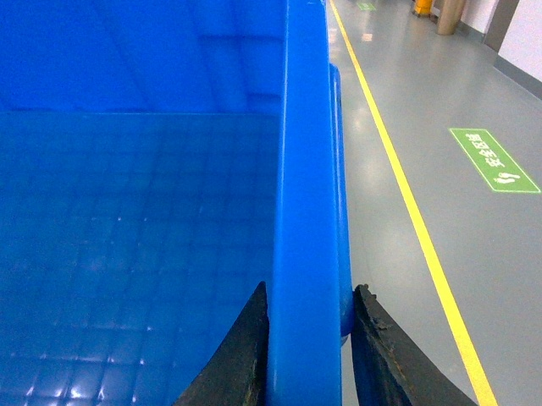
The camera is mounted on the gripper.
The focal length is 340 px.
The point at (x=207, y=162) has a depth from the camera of 284 mm.
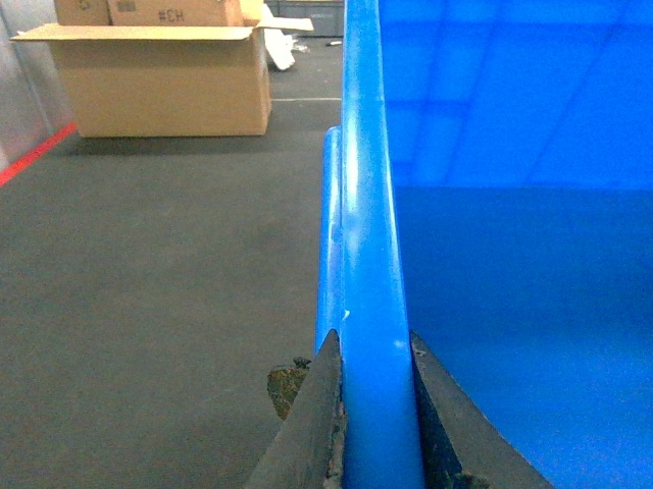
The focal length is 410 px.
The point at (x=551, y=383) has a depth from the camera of 252 mm.
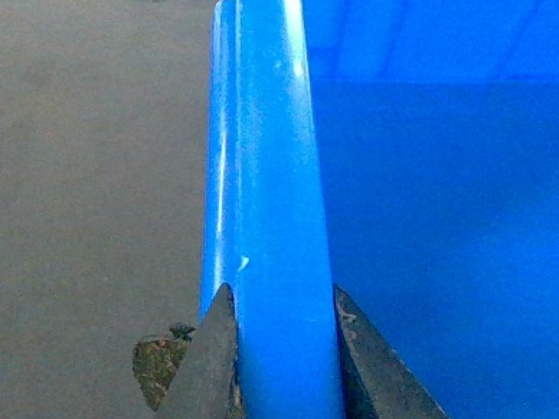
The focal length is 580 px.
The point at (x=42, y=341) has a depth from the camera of 434 mm.
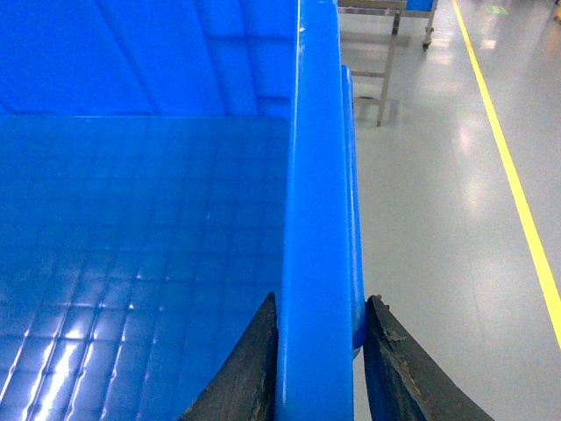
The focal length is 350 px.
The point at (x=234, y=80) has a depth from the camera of 263 mm.
